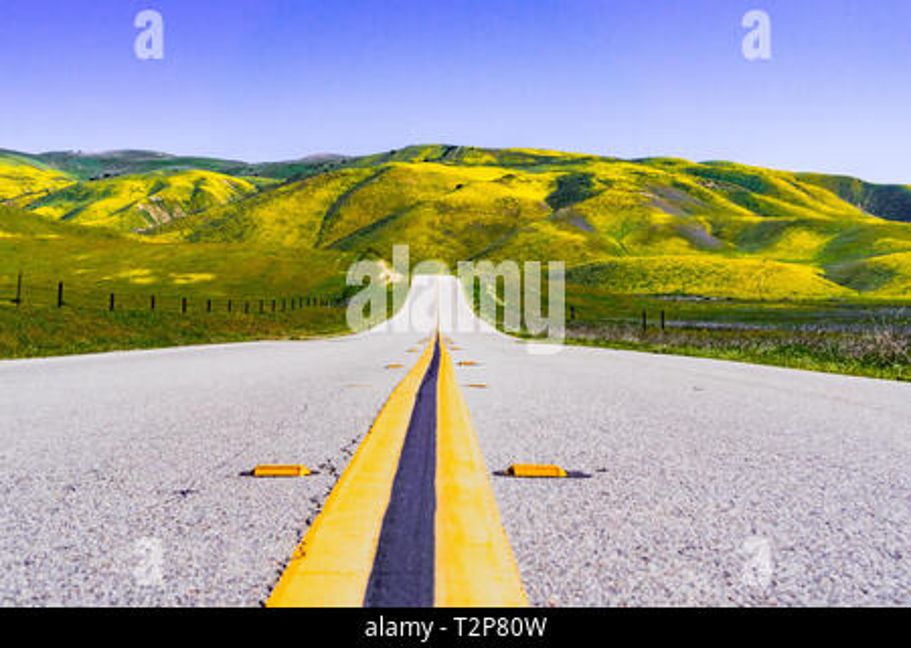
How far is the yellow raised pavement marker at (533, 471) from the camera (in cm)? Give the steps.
Edge pixels: (507, 470), (566, 471)
Actual size across the view: about 36.5 cm
Size in the image = sqrt((566 - 507)^2 + (471 - 470)^2) = 59 px
Focal length: about 760 px
Depth = focal length * actual size / size in the image = 760 * 36.5 / 59 = 470.2 cm
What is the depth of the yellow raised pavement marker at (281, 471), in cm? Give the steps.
Edge pixels: (251, 471), (311, 471)
Actual size across the view: about 36.4 cm
Size in the image = 311 - 251 = 60 px
Depth = focal length * actual size / size in the image = 760 * 36.4 / 60 = 461.1 cm
